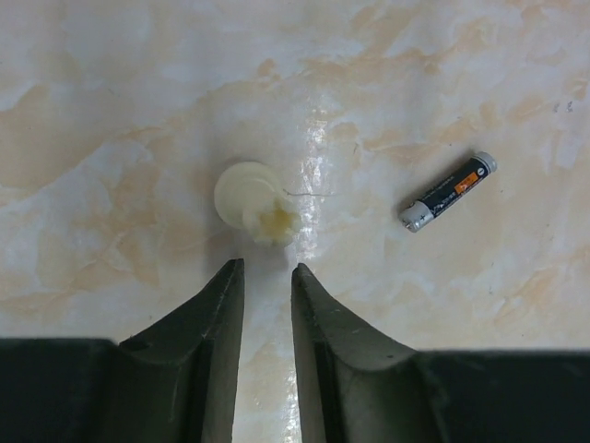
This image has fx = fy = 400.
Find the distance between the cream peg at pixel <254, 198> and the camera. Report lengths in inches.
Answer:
5.2 in
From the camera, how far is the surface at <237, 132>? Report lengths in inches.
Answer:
5.3 in
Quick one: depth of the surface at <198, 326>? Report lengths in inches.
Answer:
3.3 in
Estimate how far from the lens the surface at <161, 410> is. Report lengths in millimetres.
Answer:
34 mm
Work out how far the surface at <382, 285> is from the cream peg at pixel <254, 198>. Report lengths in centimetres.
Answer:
7.6 cm
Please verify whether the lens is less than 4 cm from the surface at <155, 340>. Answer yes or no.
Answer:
no
